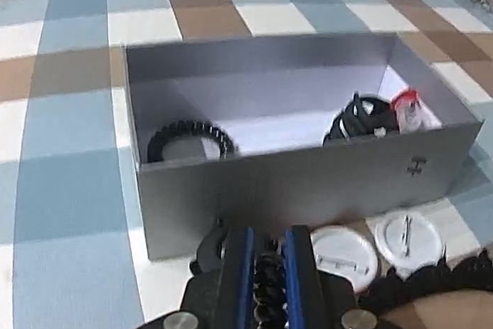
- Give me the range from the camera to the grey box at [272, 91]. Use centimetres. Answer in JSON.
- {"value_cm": 28.0}
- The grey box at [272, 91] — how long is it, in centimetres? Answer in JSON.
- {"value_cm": 19.7}
